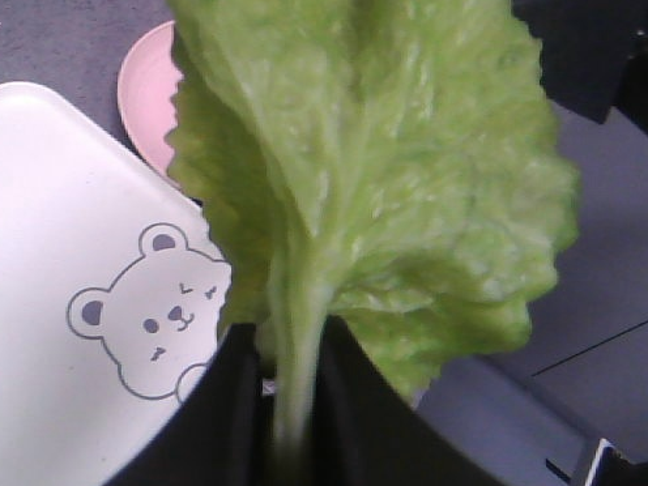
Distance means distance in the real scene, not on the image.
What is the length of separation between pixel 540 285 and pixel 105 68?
0.478m

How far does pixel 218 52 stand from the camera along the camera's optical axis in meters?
0.109

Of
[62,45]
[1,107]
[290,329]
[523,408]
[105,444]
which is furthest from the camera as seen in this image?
[523,408]

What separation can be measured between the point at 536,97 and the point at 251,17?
56 millimetres

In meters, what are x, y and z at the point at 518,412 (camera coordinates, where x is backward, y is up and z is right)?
(-1.498, -0.371, 0.426)

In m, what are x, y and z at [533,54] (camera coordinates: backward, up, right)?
(-0.124, 0.036, 0.040)

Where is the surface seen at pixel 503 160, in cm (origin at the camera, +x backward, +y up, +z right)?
(-11.9, 1.5, 3.2)

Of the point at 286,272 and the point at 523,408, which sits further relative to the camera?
the point at 523,408

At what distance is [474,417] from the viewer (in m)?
1.451

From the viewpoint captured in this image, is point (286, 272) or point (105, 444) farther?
point (105, 444)

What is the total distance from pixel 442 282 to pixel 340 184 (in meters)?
0.029

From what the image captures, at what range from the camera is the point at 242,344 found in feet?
0.343

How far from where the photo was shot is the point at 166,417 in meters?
0.407

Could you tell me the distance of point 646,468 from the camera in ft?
1.882

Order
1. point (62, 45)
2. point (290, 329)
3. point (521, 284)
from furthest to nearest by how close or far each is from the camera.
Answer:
point (62, 45) > point (521, 284) > point (290, 329)

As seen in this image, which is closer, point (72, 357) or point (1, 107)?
point (72, 357)

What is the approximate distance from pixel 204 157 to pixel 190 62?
0.061 ft

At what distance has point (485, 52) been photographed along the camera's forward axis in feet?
0.394

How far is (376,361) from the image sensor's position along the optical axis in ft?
0.435

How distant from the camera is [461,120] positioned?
11.7 centimetres

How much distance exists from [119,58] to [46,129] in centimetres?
10.2

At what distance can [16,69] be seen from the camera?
19.32 inches

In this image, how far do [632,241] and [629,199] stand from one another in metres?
0.083
